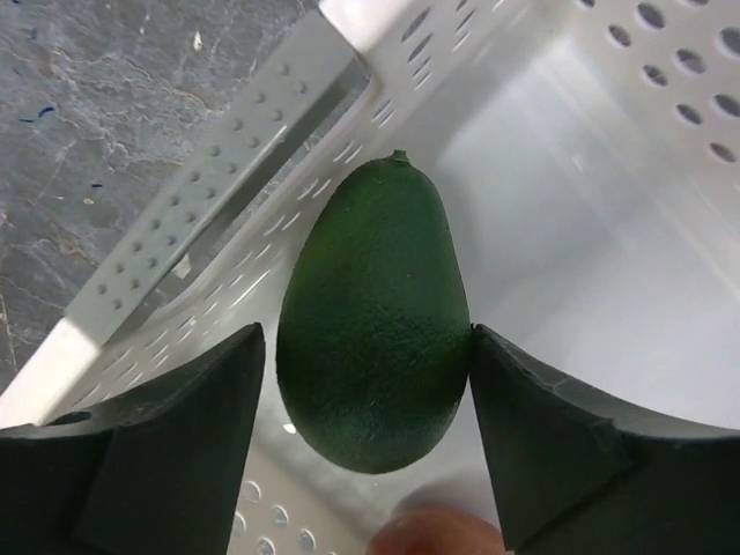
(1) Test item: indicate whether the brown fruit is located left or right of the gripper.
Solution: Right, that's it.
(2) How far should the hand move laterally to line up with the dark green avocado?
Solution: About 0.3 cm to the right, I think.
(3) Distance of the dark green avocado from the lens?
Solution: The dark green avocado sits about 11.7 cm away.
